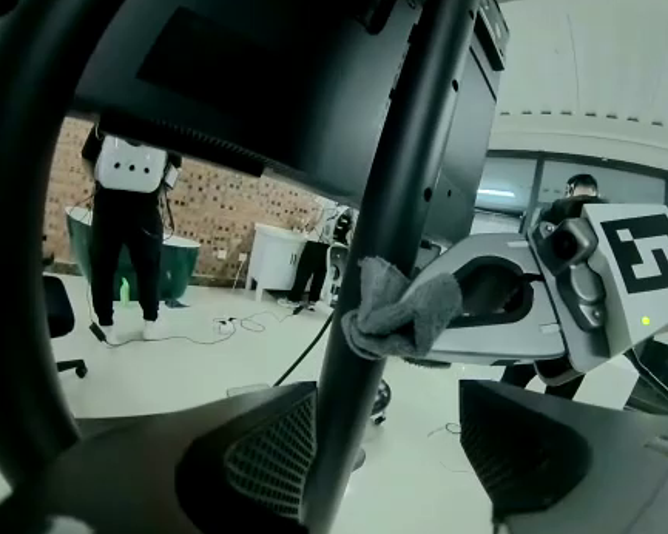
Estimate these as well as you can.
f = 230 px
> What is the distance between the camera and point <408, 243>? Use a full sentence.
Point <408, 243> has a depth from the camera of 148 millimeters.
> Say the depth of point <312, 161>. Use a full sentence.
Measured from the camera, point <312, 161> is 200 millimeters away.
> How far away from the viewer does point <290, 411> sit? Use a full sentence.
From the lens, point <290, 411> is about 72 millimeters away.
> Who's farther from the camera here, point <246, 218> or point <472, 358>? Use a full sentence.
Seen from the camera, of point <246, 218> and point <472, 358> the further one is point <246, 218>.
